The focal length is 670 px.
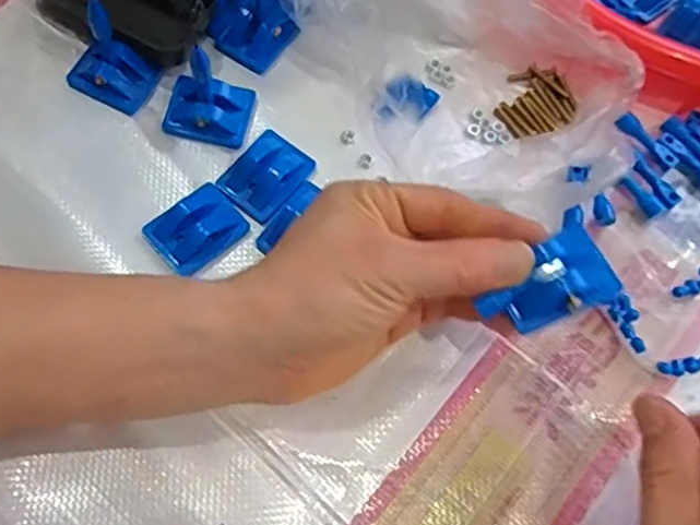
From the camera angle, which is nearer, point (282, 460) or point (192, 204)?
point (282, 460)

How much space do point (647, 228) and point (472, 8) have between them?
0.15 metres

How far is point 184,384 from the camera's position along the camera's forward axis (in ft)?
0.87

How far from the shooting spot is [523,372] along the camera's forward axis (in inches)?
12.76

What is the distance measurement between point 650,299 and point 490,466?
116 millimetres

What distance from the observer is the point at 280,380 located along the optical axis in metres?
0.27

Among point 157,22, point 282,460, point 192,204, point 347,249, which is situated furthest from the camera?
point 157,22

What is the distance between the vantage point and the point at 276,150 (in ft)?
1.13

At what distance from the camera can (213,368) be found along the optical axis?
26.1cm

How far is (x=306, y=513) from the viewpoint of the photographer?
0.29 meters

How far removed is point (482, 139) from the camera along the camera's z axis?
372 millimetres

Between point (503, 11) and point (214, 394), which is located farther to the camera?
point (503, 11)

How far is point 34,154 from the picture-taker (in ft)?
1.10

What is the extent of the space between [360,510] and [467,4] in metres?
0.26

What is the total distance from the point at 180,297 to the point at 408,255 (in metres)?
0.09

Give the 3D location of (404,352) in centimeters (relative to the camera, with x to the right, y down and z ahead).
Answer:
(2.5, 4.3, 32.4)

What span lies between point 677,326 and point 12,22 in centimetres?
38.7

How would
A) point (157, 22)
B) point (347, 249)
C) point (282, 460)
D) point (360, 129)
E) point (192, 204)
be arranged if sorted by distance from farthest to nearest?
point (157, 22) → point (360, 129) → point (192, 204) → point (282, 460) → point (347, 249)

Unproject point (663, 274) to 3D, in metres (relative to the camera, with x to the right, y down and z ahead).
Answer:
(0.152, 0.006, 0.350)

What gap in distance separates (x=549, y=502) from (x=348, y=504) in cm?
8.7

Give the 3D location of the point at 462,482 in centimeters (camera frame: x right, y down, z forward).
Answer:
(4.8, 9.7, 30.1)

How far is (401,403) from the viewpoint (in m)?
0.31

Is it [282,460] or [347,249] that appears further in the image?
[282,460]
